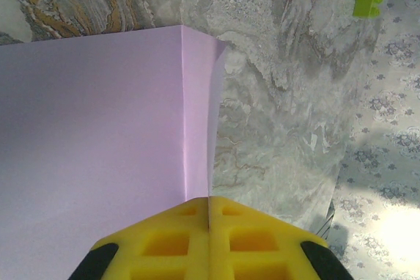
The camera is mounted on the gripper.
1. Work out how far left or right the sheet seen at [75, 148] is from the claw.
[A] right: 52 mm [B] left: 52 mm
B
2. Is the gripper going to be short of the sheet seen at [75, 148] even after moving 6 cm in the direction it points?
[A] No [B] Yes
A
